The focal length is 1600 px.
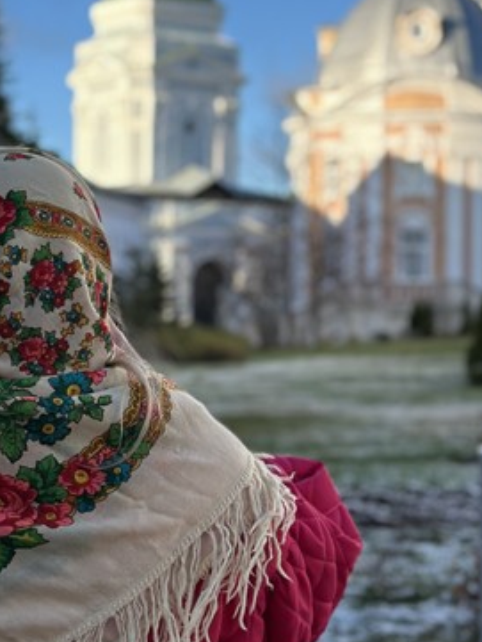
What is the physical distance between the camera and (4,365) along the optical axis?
2142mm

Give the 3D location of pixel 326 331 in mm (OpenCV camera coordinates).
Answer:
(3203, 394, 60347)

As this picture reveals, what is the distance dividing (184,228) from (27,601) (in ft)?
229

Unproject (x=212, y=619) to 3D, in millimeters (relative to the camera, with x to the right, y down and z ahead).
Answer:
(-41, 429, 2332)

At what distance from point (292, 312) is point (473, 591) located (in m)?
47.8

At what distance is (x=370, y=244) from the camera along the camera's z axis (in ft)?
225

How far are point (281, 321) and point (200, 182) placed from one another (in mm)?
26236

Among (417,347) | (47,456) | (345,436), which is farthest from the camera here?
(417,347)

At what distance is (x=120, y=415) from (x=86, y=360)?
91 millimetres

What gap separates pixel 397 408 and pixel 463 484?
971 centimetres

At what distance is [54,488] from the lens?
2.17m

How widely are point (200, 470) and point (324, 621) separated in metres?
0.34

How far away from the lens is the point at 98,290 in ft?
7.27

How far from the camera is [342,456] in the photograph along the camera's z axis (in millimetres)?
15977

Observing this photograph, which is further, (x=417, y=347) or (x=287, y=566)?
(x=417, y=347)

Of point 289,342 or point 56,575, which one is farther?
point 289,342

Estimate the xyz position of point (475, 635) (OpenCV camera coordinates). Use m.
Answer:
(1.11, 1.48, 7.66)

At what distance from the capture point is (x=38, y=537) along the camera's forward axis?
216 centimetres

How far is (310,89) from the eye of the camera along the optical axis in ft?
235

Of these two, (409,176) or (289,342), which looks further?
(409,176)

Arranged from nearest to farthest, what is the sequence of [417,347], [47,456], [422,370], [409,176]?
[47,456]
[422,370]
[417,347]
[409,176]

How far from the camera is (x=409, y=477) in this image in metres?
14.0

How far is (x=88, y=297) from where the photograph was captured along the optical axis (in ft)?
7.15
